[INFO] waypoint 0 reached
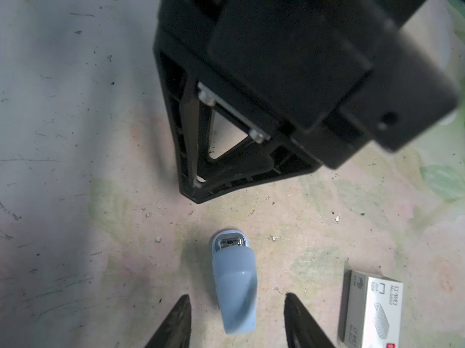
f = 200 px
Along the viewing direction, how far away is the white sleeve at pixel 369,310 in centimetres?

13.5 cm

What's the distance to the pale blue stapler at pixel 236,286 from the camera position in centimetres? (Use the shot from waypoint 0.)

9.4 cm

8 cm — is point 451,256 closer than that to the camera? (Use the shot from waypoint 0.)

nope

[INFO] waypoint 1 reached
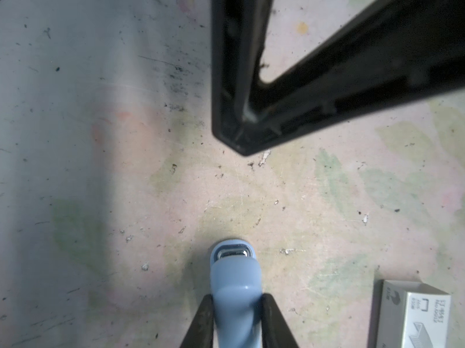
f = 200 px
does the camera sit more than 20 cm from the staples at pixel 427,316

nope

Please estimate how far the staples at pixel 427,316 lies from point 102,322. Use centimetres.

20.1 cm

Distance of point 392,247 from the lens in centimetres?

12.8 cm

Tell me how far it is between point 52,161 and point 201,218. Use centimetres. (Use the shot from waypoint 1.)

9.5 cm

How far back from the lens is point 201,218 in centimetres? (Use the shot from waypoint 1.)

12.3 cm

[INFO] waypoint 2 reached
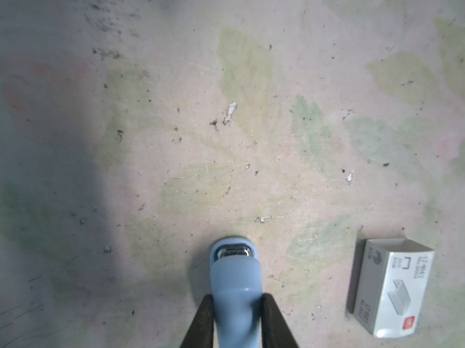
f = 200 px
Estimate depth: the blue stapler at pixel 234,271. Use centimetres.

8.4 cm

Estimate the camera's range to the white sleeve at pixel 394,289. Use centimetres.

10.9 cm

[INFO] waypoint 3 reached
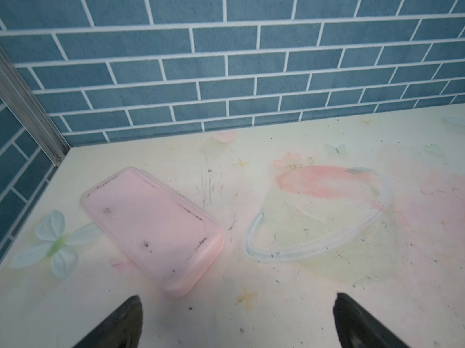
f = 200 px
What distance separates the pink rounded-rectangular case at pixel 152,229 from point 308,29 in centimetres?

43.6 cm

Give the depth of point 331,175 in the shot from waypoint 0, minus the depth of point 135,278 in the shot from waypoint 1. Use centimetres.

4.8 cm

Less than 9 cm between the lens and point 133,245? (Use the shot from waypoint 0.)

nope

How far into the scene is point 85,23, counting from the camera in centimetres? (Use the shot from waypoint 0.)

17.3 cm

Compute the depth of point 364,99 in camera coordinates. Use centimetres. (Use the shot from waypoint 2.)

10.9 cm

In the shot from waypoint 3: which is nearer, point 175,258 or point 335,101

point 175,258

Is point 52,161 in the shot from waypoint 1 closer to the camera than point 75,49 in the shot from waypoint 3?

yep

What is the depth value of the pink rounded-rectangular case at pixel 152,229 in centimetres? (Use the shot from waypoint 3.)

23.8 cm

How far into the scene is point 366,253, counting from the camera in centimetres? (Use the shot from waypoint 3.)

23.9 cm

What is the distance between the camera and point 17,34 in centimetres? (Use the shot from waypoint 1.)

12.4 cm

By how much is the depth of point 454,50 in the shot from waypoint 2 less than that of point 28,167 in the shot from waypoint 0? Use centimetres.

4.1 cm

